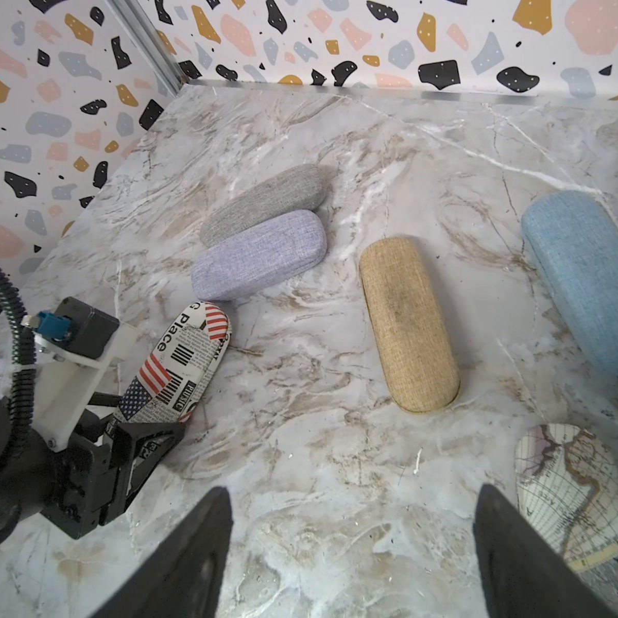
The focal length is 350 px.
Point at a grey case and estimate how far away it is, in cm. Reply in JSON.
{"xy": [264, 202], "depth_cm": 40.1}
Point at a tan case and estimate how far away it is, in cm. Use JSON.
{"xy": [406, 323], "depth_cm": 28.9}
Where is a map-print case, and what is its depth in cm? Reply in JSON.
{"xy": [572, 492], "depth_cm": 21.1}
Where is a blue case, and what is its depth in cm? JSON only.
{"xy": [598, 280], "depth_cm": 26.1}
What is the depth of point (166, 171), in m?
0.545
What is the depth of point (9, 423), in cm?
17.5
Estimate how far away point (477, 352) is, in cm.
29.9
